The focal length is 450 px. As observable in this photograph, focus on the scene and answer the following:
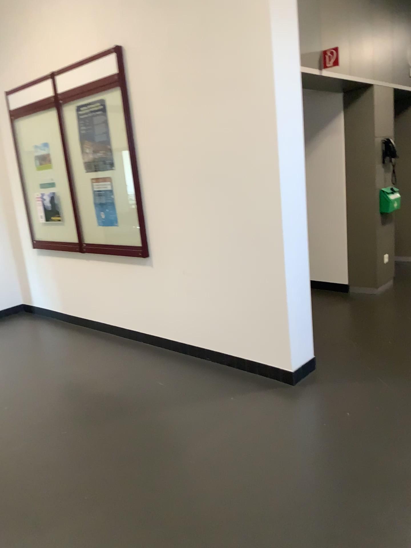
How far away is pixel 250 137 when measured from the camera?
281 cm

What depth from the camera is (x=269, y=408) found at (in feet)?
9.05

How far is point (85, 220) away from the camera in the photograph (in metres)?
4.20

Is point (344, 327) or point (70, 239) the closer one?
point (344, 327)

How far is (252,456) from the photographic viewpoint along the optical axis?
2.32m

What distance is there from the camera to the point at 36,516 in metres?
2.06

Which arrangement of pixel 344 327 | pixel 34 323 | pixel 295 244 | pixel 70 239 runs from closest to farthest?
pixel 295 244 → pixel 344 327 → pixel 70 239 → pixel 34 323

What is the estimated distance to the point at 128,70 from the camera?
3381mm

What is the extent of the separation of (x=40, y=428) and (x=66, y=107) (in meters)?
2.67

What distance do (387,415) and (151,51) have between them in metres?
2.82

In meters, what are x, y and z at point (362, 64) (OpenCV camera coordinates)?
(1.41, -1.89, 4.13)

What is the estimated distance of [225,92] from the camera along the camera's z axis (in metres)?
2.87

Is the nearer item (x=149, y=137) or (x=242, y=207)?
(x=242, y=207)

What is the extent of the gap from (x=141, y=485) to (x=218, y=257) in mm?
1593

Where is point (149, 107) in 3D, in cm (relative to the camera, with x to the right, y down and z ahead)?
(-41, -121, 333)

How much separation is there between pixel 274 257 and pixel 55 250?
2605mm

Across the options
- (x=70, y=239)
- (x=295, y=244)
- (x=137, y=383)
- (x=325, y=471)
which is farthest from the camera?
(x=70, y=239)

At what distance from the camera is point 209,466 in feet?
7.45

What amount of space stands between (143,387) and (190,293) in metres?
0.79

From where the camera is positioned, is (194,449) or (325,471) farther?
(194,449)

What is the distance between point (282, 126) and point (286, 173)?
0.28 metres

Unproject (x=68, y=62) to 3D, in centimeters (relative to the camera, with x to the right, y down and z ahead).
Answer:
(-116, -177, 382)

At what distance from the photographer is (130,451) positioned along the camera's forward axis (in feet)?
8.04
